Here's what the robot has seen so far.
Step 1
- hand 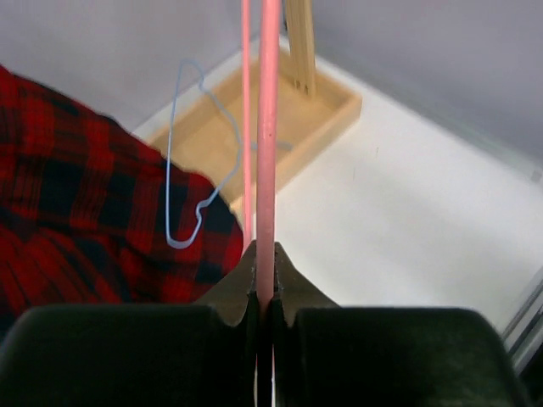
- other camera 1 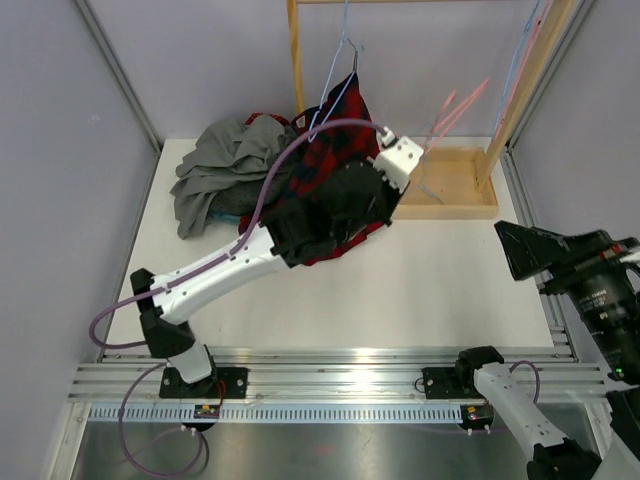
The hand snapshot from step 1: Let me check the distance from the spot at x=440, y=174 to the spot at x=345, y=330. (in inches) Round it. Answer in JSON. {"value_in": 23}
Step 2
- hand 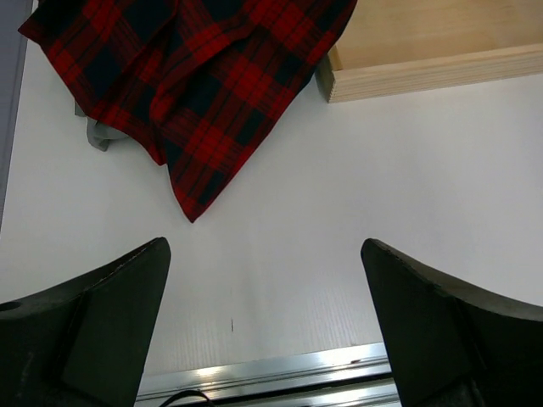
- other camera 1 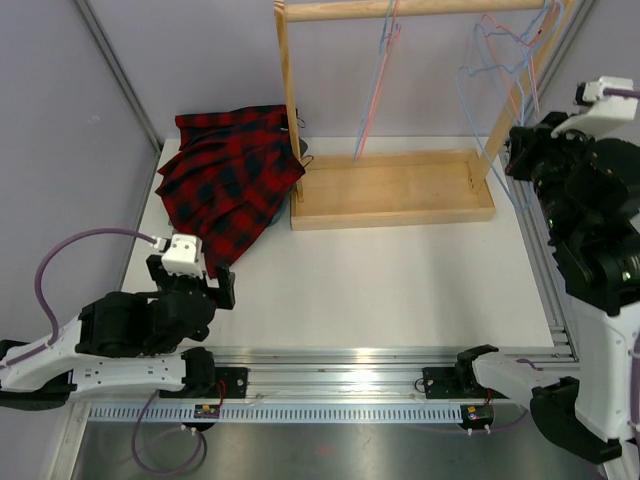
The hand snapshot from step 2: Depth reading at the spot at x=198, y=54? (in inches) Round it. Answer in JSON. {"value_in": 13}
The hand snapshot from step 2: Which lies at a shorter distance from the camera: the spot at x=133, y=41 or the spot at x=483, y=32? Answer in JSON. {"value": "spot at x=133, y=41"}
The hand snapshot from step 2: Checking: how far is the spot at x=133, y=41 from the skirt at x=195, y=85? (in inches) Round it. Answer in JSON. {"value_in": 3}
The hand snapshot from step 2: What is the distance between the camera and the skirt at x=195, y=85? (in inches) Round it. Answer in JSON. {"value_in": 14}
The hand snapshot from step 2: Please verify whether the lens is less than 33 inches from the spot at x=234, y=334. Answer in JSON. {"value": true}
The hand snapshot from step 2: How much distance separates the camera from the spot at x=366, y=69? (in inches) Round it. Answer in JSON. {"value_in": 18}
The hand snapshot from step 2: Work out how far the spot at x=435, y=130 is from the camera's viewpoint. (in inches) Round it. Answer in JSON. {"value_in": 19}
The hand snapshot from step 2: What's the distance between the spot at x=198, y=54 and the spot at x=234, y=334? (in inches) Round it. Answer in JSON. {"value_in": 12}
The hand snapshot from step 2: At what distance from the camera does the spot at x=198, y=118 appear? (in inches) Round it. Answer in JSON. {"value_in": 14}
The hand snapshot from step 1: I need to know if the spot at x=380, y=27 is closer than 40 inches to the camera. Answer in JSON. {"value": true}
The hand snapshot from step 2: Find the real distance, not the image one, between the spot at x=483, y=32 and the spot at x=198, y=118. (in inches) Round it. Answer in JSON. {"value_in": 19}
